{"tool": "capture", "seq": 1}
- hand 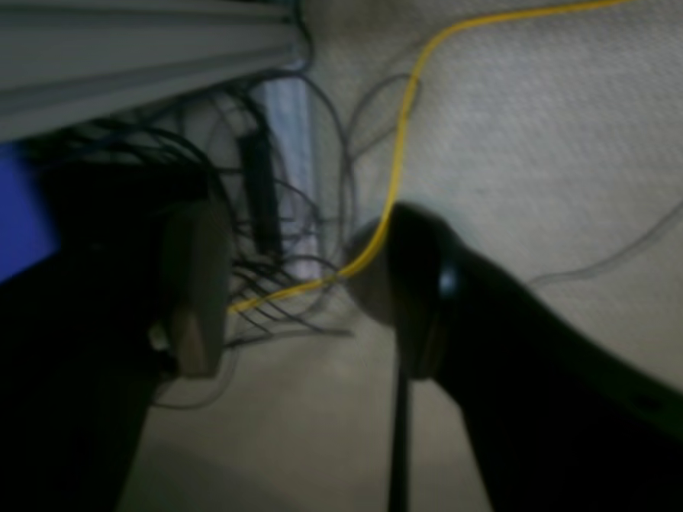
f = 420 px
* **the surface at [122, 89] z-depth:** 25.5 cm
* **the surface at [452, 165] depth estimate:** 68.5 cm
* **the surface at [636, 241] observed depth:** 69.5 cm
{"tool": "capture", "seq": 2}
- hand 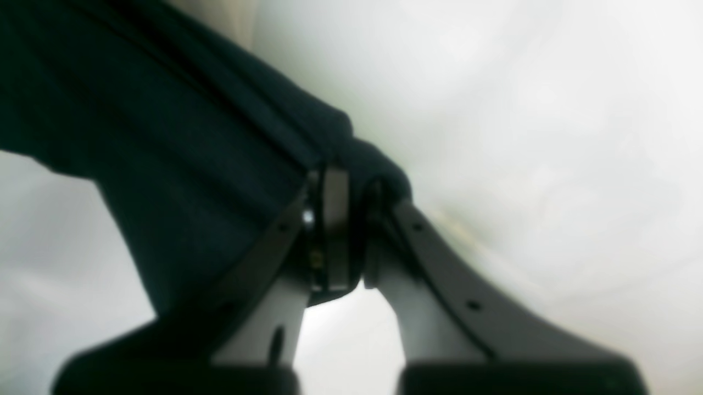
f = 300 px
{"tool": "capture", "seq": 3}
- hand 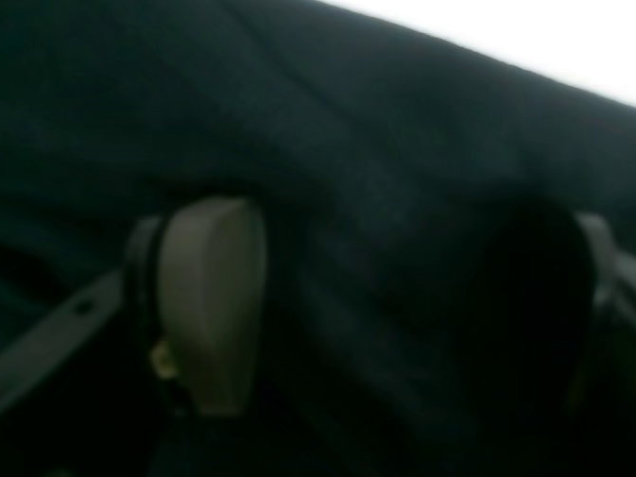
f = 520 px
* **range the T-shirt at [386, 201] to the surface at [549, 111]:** 4.2 cm
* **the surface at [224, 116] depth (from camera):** 11.3 cm
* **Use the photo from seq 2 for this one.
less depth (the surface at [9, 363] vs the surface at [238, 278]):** the surface at [238, 278]
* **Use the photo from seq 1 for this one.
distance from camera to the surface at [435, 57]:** 61.7 cm
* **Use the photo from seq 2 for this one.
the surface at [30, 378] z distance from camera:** 36.9 cm
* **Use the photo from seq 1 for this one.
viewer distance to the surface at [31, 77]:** 19.4 cm
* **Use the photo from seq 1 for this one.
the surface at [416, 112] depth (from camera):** 65.5 cm
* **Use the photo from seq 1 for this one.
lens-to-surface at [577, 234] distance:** 70.4 cm
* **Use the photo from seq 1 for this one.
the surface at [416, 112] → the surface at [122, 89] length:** 48.7 cm
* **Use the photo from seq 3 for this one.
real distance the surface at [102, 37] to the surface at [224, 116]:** 3.2 cm
